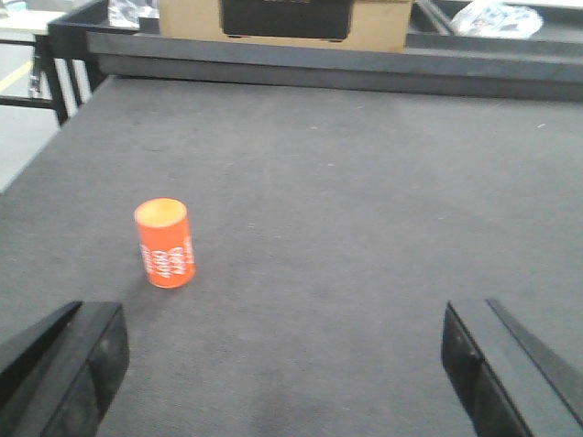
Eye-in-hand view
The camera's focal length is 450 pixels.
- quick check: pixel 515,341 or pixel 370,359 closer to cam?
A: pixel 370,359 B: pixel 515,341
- B
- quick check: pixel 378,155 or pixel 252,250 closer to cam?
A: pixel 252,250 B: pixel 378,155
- A
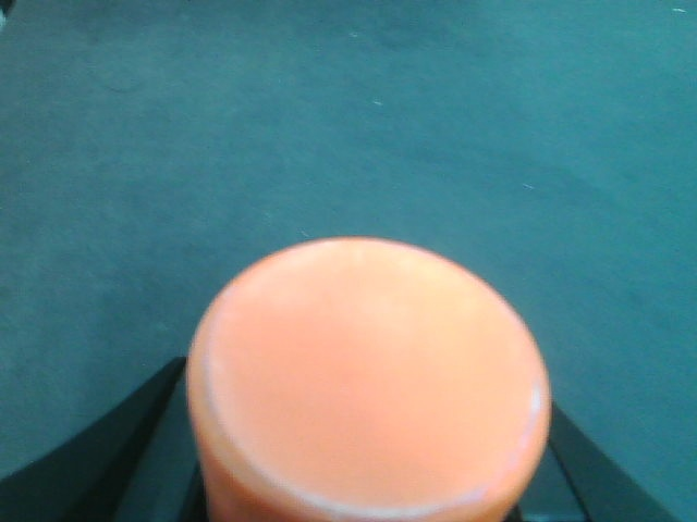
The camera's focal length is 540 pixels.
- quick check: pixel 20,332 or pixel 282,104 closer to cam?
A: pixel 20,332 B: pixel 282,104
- A
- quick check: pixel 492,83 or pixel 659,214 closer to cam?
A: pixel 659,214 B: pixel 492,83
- A
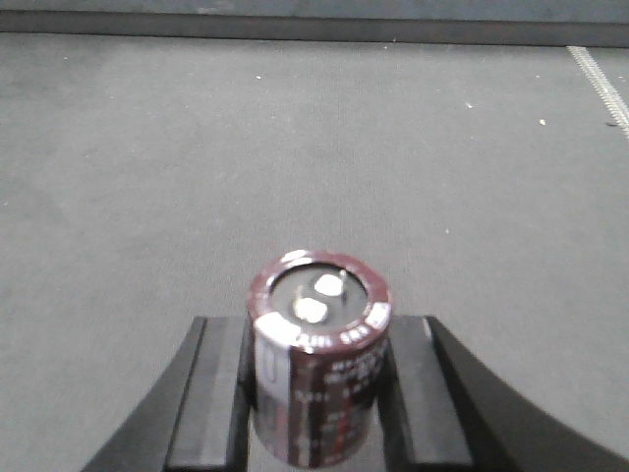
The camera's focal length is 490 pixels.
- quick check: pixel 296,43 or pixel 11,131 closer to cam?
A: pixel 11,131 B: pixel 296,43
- A
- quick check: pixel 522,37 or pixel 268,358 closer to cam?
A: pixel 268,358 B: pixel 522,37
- A
